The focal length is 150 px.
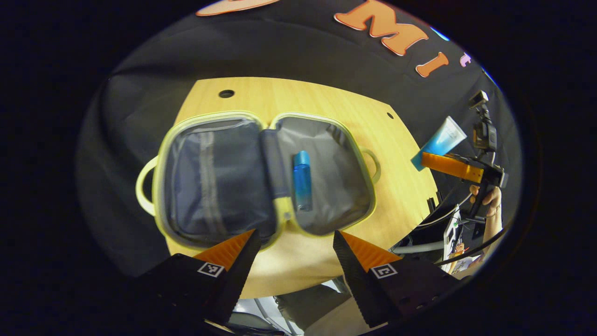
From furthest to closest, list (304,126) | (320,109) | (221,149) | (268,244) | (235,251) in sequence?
(320,109), (304,126), (221,149), (268,244), (235,251)

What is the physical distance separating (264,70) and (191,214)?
0.590 m

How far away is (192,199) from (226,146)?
144 mm

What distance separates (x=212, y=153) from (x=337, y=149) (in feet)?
1.068

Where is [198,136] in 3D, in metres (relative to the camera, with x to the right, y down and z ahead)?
(-0.223, -0.088, 0.273)

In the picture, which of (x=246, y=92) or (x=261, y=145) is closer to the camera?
(x=261, y=145)

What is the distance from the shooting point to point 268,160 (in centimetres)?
27.9

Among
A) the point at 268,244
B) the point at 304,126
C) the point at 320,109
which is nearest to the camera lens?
the point at 268,244

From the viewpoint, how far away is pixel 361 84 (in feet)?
1.874

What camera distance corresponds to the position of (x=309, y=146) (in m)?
0.409

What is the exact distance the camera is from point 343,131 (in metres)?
0.393

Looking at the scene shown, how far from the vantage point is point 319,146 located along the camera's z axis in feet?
1.365

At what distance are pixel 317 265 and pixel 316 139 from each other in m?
0.378

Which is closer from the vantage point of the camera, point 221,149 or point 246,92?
point 221,149

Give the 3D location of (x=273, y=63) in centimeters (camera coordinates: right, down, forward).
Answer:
(-9.3, -46.1, 41.7)

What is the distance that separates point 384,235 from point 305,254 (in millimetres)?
269

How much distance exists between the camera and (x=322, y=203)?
0.346m

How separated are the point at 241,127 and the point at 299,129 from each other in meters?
0.156

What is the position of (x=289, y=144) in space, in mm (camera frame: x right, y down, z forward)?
(-22, -78, 384)

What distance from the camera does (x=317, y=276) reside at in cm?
26.3

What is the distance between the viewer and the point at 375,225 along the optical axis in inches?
14.69

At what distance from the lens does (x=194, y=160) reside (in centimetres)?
25.5

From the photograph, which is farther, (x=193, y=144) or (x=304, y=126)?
(x=304, y=126)
